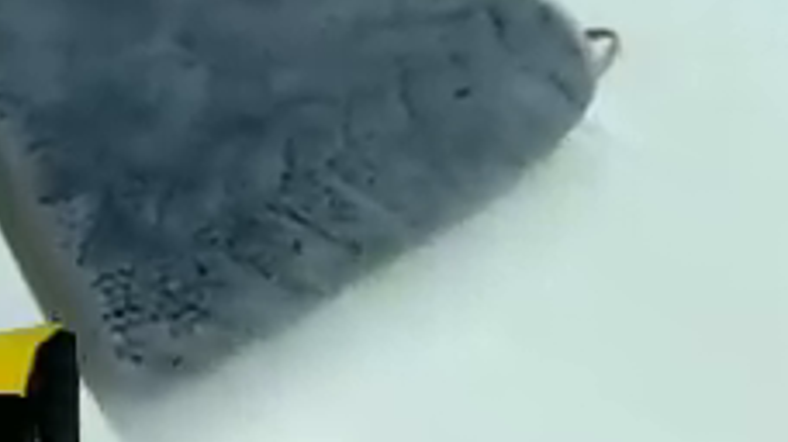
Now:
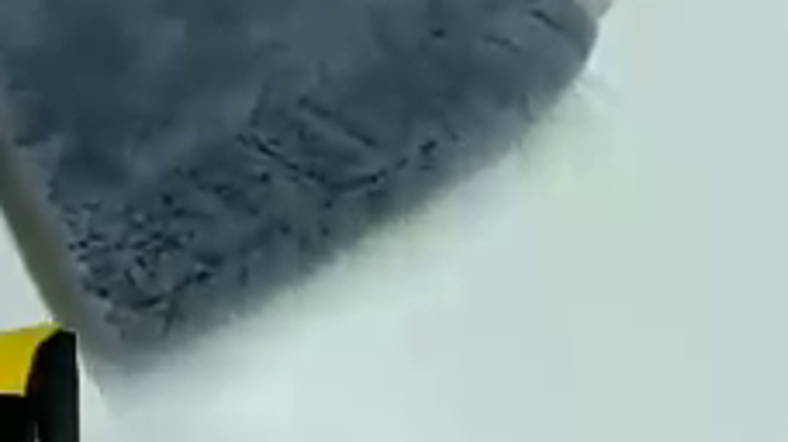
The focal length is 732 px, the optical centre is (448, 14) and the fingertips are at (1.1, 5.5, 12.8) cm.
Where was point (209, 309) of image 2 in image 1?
[227, 367]
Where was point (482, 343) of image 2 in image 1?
[485, 392]
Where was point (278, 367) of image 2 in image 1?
[288, 418]
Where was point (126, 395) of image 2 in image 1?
out of view
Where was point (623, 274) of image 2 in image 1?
[624, 321]
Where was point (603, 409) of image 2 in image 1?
out of view
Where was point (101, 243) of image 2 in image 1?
[137, 313]
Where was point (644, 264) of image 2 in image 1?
[644, 310]
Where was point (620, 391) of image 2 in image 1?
[618, 434]
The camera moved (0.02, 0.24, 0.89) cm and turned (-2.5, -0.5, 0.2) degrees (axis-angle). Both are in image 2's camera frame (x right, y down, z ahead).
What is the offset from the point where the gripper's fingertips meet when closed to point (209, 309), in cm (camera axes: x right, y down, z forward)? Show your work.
Match in image 1: (227, 367)
Lens distortion: too large to triangulate
Depth ≈ 16.2 cm
Right of the camera ≈ -5.8 cm
Down from the camera ≈ 7.2 cm
From the fingertips = (right, down, depth) − fingertips = (-5.8, 7.2, 16.2) − (1.1, 5.5, 12.8) = (-6.9, 1.7, 3.4) cm
Is that point where the fingertips would close? no
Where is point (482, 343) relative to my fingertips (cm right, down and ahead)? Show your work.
Match in image 1: (485, 392)
Lens distortion: too large to triangulate
Depth ≈ 17.4 cm
Right of the camera ≈ 0.9 cm
Down from the camera ≈ 8.4 cm
From the fingertips = (right, down, depth) − fingertips = (0.9, 8.4, 17.4) − (1.1, 5.5, 12.8) = (-0.2, 2.9, 4.6) cm
Is that point where the fingertips would close? no
